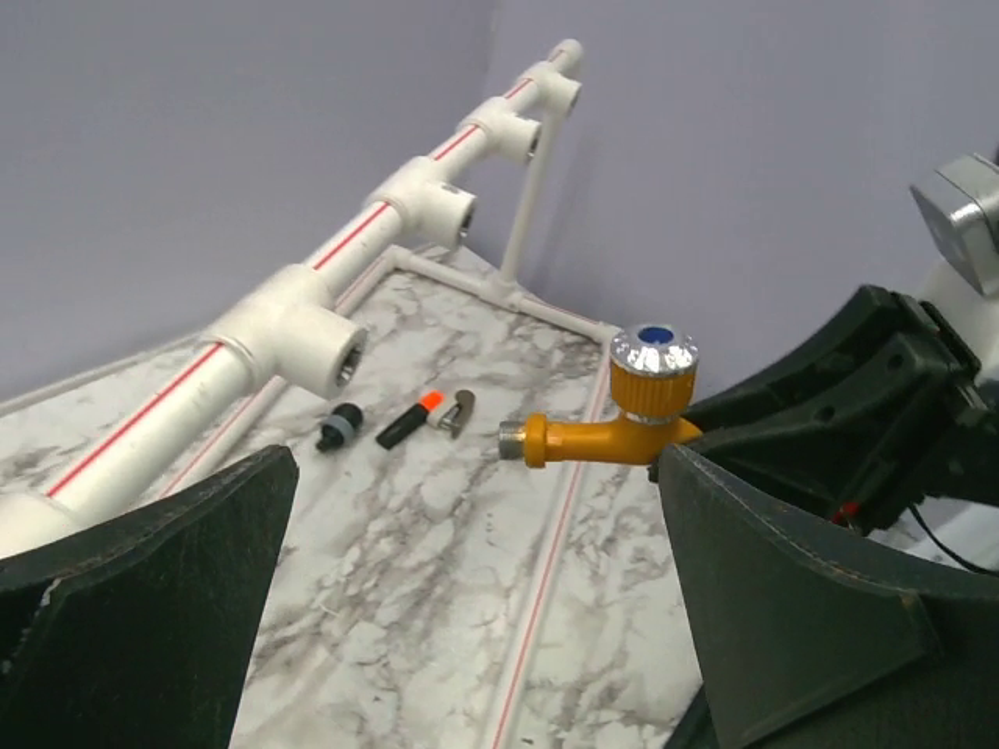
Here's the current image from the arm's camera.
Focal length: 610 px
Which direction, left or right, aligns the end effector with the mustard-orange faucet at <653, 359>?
Right.
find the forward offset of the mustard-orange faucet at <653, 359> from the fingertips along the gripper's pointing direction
~0.090 m.
